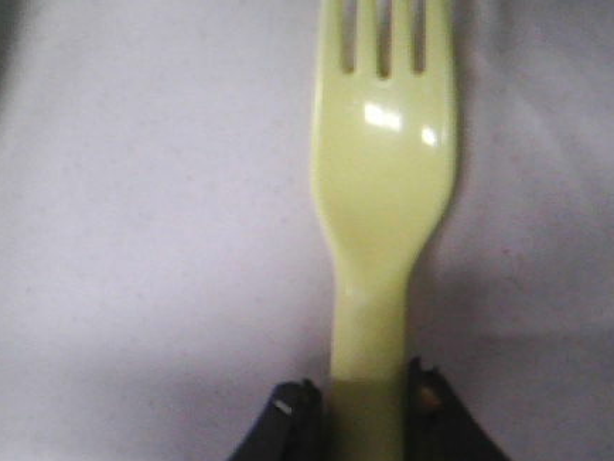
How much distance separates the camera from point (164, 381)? Approx. 135mm
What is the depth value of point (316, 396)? Approx. 110mm
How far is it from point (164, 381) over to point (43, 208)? Approx. 40mm
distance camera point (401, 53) Approx. 111mm
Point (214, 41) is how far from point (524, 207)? Approx. 63mm
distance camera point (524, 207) Approx. 114mm
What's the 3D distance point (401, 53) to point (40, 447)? Approx. 101mm
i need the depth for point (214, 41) Approx. 129mm
